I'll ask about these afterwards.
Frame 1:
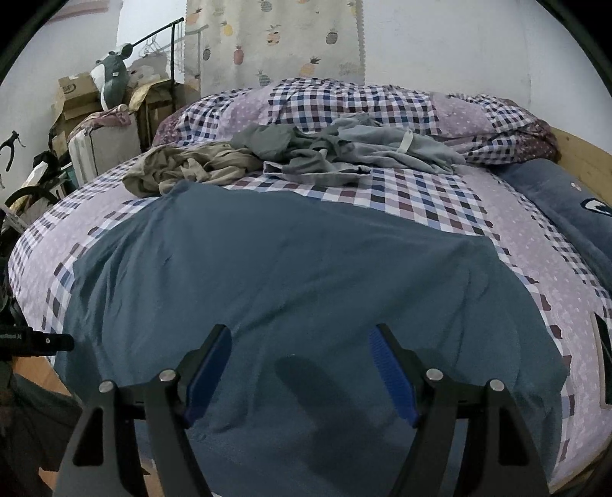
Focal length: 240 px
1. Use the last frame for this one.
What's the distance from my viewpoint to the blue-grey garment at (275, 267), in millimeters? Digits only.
204
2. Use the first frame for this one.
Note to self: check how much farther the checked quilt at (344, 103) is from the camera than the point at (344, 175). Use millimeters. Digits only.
334
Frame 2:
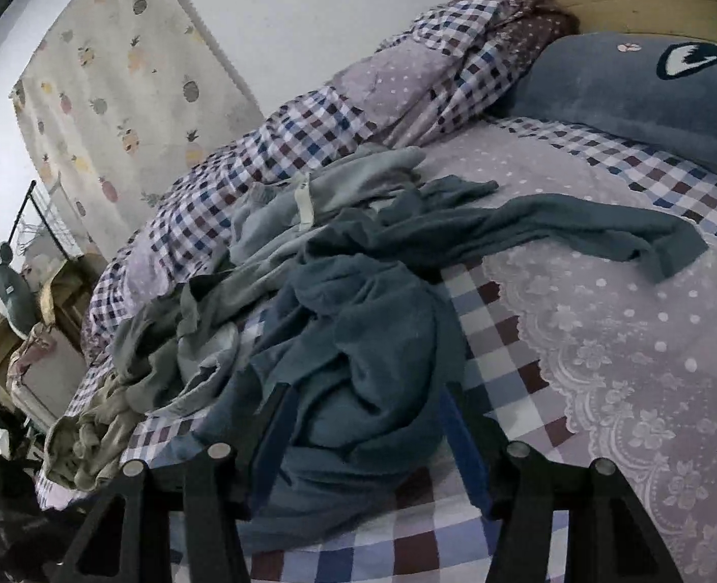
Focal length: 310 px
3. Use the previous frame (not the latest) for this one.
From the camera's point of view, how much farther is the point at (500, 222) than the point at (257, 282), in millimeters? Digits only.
167
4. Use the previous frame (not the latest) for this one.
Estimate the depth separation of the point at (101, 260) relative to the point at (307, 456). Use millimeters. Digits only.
113
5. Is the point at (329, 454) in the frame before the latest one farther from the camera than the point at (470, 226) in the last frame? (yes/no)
No
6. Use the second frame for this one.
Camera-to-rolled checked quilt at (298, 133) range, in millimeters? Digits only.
642
